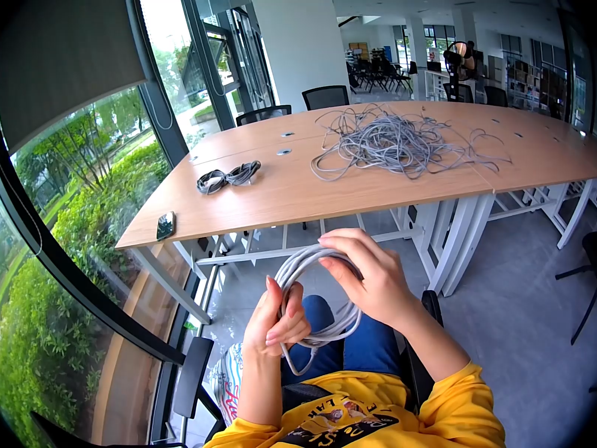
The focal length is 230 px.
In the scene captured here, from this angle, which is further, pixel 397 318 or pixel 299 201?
pixel 299 201

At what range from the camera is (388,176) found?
2.234 feet

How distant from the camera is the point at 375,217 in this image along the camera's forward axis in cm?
214.7

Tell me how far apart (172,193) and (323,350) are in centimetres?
90.4

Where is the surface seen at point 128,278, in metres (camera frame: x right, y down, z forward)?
(-1.191, 0.385, 1.259)

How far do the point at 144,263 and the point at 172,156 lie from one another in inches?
31.44

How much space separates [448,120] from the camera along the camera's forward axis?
970 millimetres

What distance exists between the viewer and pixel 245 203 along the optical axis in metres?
0.724

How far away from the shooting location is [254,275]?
1.543 meters

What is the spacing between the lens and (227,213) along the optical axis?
27.49 inches

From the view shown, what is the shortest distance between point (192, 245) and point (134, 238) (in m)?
0.449

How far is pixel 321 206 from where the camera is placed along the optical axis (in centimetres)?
64.0

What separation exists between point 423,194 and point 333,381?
22.09 inches

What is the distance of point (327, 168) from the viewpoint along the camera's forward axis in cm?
78.4

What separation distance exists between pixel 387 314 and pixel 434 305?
14.20 inches

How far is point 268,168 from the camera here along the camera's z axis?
0.902m

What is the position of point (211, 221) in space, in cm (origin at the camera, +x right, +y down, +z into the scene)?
(-27.2, -0.8, 68.4)

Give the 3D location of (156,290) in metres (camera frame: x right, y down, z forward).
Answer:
(-0.951, 0.448, 1.283)

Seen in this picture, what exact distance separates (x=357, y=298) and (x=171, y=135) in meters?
1.514
